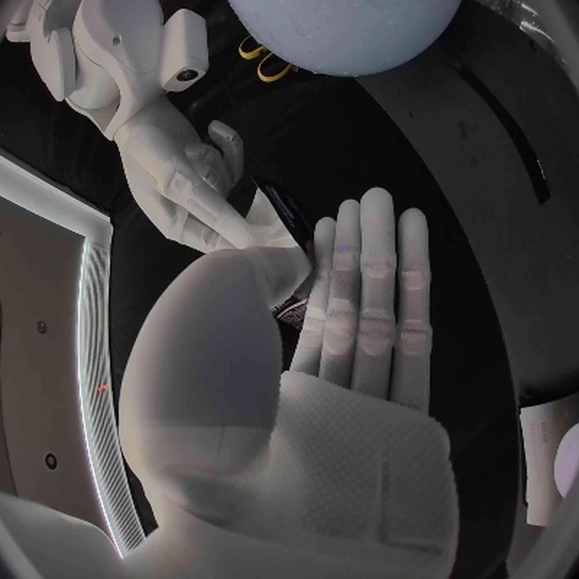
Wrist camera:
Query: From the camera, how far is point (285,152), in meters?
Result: 0.652 m
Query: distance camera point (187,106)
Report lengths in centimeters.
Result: 82.3 cm
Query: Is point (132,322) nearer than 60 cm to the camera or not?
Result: nope
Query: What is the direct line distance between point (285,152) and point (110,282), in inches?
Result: 54.1 in
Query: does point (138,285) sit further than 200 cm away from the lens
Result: nope
